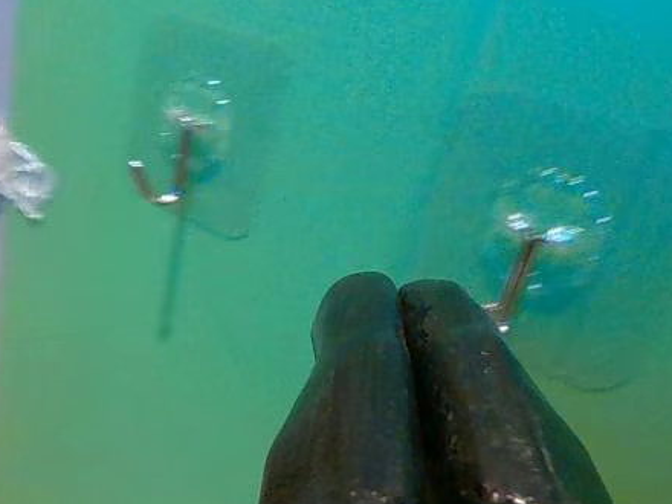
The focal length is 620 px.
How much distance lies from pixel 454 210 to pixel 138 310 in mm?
125

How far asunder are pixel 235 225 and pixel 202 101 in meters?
0.040

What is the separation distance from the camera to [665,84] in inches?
5.04

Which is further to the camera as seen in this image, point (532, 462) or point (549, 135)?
point (549, 135)

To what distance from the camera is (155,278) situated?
21.5 cm

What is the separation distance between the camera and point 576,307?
142mm

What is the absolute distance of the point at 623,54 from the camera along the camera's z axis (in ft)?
0.431

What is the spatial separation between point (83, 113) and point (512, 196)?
0.158 metres

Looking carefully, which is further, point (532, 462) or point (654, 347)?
point (654, 347)

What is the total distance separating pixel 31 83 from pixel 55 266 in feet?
0.232

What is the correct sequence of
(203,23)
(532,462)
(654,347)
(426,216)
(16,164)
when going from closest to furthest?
(532,462)
(654,347)
(426,216)
(203,23)
(16,164)

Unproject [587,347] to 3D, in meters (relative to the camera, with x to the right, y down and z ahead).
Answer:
(0.059, 0.022, 0.142)

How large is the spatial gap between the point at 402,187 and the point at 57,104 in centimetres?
14.4

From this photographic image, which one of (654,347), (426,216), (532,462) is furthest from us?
(426,216)

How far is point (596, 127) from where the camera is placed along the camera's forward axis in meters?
0.136

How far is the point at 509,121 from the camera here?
145 millimetres

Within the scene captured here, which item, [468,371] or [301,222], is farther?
[301,222]

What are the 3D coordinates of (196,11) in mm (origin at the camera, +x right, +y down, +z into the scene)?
(-43, -73, 190)

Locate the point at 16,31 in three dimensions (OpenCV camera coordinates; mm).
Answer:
(-123, -84, 239)

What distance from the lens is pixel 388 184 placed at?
0.537 feet

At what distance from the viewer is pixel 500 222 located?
5.87 inches

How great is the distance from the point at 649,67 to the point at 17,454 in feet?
0.951

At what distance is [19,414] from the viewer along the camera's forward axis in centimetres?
27.3
